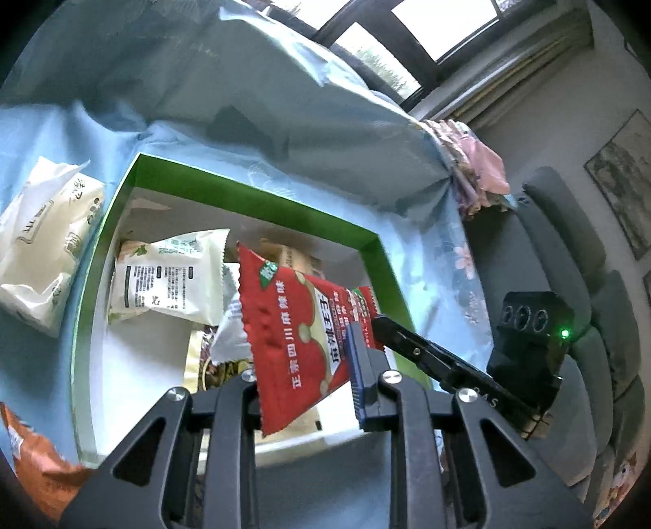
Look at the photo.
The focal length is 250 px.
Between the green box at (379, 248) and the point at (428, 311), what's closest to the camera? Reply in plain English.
In the comparison between the green box at (379, 248) and the point at (428, 311), the closer to the camera is the green box at (379, 248).
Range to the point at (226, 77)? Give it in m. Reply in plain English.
The camera's distance to the point at (226, 77) comes out to 0.273 m.
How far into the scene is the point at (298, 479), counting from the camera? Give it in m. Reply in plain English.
The depth at the point at (298, 479) is 0.148 m.
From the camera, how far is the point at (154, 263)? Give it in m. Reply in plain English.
Measured from the camera, the point at (154, 263) is 0.145 m away.
